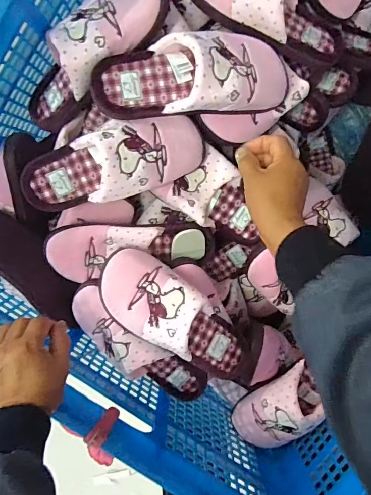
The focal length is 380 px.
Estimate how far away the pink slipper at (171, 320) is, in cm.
54.2
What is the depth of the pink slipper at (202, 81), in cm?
46.3
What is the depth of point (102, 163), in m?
0.463
